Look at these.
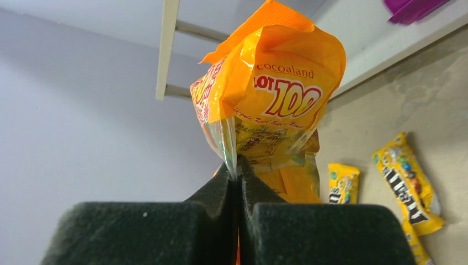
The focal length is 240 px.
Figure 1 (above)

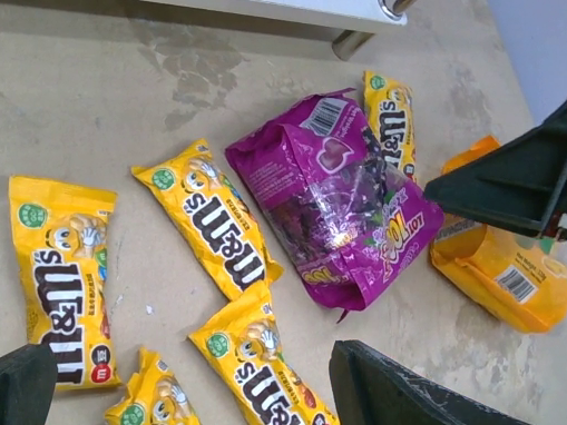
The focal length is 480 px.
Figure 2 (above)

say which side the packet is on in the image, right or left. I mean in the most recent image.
left
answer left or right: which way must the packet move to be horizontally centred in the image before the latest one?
left
